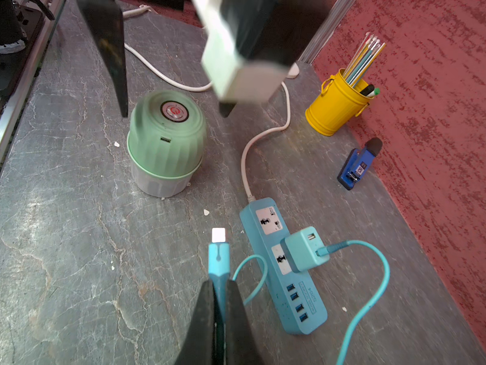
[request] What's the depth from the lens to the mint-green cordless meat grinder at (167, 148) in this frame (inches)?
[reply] Approx. 7.9 inches
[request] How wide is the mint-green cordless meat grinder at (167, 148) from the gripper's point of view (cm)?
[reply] Approx. 8.2 centimeters
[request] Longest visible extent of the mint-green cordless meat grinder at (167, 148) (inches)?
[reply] Approx. 4.9 inches
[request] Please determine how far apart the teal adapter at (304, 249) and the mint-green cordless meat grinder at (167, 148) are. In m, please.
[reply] Approx. 0.188 meters
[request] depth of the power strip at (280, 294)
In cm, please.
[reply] Approx. 25.2 centimeters
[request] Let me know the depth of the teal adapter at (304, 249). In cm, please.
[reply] Approx. 24.0 centimeters
